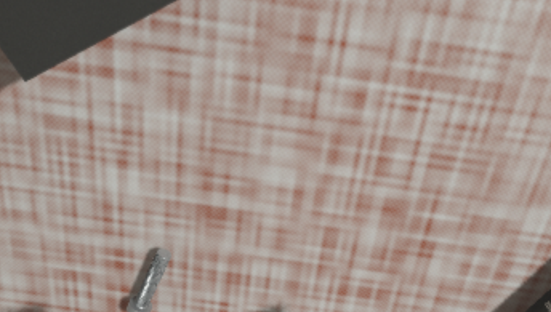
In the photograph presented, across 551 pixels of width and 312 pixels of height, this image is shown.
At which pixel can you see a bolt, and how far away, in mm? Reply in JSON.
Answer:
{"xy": [149, 285], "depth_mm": 214}

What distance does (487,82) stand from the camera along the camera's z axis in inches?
7.00

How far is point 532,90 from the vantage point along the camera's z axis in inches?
6.99

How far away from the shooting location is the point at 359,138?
7.46 inches

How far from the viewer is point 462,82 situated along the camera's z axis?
179mm
